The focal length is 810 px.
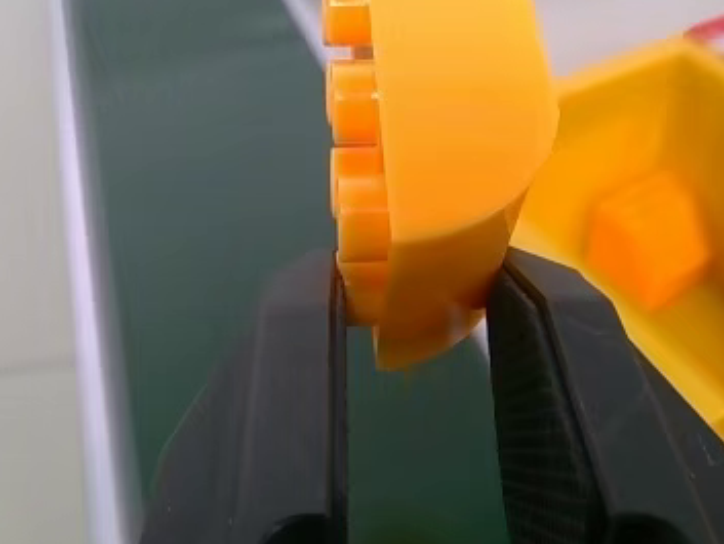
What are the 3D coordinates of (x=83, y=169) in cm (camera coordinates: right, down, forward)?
(-8.1, -3.0, 23.1)

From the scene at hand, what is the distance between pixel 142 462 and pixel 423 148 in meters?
0.107

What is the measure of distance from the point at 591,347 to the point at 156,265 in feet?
0.468

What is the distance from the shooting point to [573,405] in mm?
70

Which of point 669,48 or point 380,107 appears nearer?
point 380,107

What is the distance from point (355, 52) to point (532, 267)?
3.2 cm

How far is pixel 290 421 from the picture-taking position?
0.067m

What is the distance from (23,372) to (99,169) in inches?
3.32

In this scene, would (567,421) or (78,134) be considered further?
(78,134)

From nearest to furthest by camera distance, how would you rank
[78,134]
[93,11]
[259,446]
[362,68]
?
[259,446]
[362,68]
[78,134]
[93,11]

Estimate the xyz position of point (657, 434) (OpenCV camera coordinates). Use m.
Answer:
(0.024, 0.013, 0.067)

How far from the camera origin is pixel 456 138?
3.09 inches

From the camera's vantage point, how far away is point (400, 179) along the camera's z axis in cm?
7.7

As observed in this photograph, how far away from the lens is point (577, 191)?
10.89 inches

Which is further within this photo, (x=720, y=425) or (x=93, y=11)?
(x=93, y=11)

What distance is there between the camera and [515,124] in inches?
3.09

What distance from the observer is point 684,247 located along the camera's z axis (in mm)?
277

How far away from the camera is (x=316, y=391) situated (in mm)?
71

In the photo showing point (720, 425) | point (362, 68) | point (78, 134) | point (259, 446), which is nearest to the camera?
point (259, 446)

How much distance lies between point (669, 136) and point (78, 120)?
0.651 ft

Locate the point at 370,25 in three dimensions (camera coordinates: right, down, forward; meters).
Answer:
(0.001, -0.027, 0.087)

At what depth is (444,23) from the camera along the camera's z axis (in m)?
0.083

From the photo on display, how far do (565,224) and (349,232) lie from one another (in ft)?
0.703
